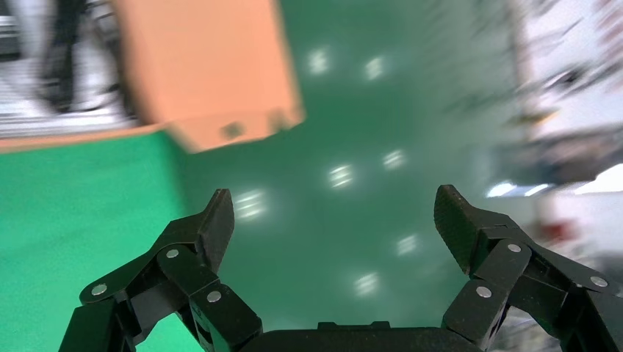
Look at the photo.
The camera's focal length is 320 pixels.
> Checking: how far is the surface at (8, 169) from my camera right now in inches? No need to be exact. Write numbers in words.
Thirteen inches
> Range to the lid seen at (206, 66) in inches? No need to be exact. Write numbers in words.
Eighteen inches
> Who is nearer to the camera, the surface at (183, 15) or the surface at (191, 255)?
The surface at (191, 255)
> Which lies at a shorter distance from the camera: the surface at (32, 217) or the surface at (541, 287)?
The surface at (541, 287)
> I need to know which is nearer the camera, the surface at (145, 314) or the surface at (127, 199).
The surface at (145, 314)
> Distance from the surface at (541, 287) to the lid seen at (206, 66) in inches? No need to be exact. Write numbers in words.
Eighteen inches
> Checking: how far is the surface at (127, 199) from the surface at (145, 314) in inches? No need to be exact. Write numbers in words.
Fifteen inches
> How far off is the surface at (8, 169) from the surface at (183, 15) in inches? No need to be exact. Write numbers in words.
Eleven inches
